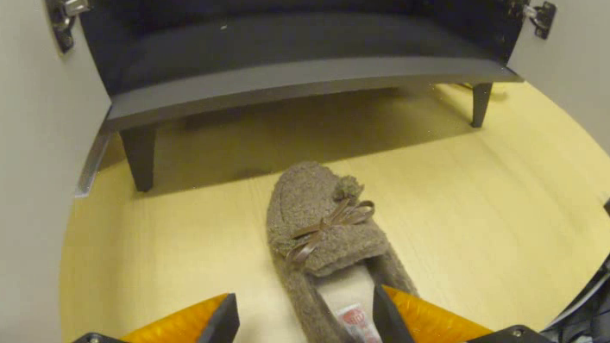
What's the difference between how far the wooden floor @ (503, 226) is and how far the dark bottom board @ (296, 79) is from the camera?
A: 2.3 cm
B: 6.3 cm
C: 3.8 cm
C

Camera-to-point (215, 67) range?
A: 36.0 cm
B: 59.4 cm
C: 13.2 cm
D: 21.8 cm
D

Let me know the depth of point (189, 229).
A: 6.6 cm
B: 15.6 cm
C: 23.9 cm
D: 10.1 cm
C

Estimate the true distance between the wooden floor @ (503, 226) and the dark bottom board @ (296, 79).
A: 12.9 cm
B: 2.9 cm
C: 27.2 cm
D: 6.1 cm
C

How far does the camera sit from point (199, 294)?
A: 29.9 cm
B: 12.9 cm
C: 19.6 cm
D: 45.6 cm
C

